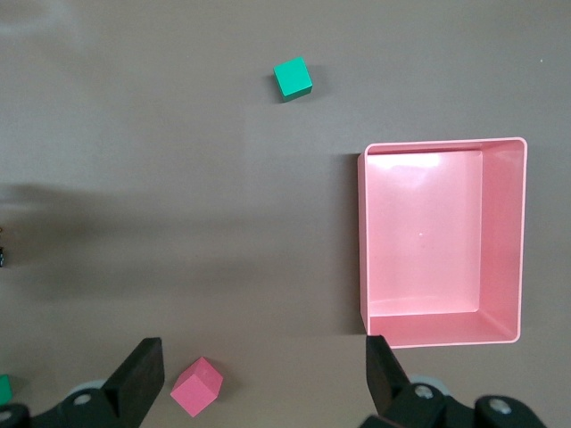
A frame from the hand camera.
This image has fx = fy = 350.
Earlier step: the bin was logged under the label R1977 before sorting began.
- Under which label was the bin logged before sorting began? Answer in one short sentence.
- The bin was logged under the label R1977.
- Work out how far the empty pink bin seen at (362, 241) is from the camera's viewpoint.
- about 584 mm
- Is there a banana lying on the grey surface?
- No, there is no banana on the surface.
- What's the actual width across the green cube seen at (293, 79)?
- about 53 mm
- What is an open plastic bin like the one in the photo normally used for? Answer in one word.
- Storage
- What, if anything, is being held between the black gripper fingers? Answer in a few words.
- Nothing at all
